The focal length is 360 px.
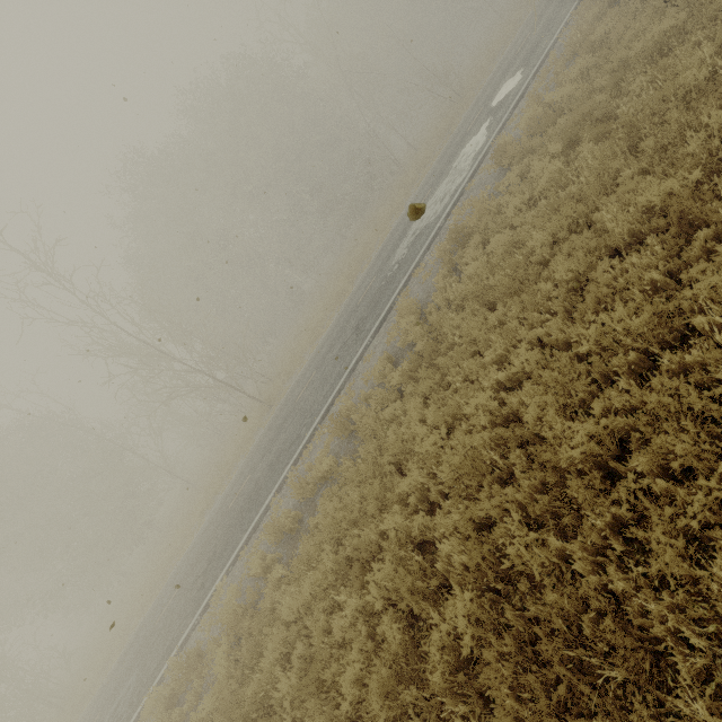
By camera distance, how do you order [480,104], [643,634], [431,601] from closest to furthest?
1. [643,634]
2. [431,601]
3. [480,104]

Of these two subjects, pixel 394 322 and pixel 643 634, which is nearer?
pixel 643 634

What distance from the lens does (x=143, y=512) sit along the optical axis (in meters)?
26.8

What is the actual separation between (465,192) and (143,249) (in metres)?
26.4

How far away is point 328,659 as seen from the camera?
4.95 meters

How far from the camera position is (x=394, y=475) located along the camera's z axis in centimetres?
677

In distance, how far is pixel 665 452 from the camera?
3.23 metres

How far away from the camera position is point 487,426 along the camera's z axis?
5.26 m

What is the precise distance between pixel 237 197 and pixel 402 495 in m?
29.2

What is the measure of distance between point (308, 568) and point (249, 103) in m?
32.3

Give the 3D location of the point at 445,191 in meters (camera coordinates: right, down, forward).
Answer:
(3.36, -6.80, 14.45)

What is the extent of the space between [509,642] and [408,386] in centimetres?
495

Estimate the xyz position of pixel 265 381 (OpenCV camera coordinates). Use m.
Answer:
(-6.64, 1.45, 25.16)

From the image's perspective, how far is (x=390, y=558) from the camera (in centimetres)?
504

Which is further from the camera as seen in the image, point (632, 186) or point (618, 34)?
point (618, 34)

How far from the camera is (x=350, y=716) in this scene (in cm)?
436

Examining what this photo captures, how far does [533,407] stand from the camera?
4.49 metres

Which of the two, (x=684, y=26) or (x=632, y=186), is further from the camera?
(x=684, y=26)

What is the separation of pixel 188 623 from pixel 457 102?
32315 mm

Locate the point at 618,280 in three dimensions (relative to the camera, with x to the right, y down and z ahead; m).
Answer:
(3.15, -0.98, 4.41)

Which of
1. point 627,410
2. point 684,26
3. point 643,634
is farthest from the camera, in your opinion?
point 684,26

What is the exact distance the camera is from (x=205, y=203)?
3119 centimetres
